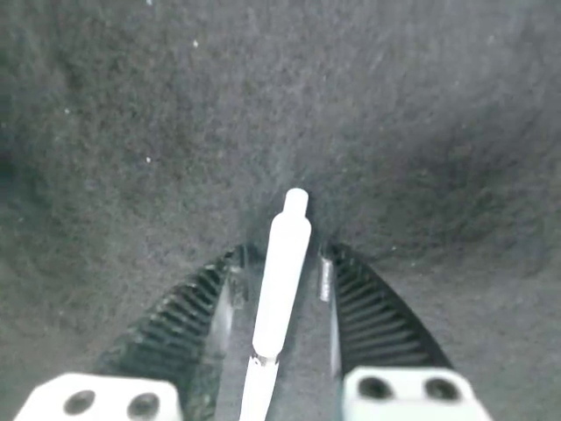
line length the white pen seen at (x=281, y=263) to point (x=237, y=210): 2.2 cm
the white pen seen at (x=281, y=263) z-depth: 12.1 cm
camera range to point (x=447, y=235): 11.2 cm
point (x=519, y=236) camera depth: 11.0 cm
